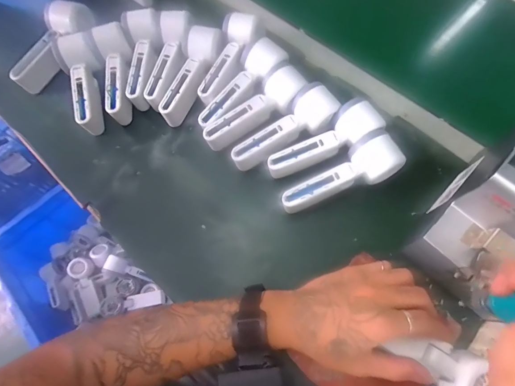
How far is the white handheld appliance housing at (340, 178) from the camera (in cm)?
39.1
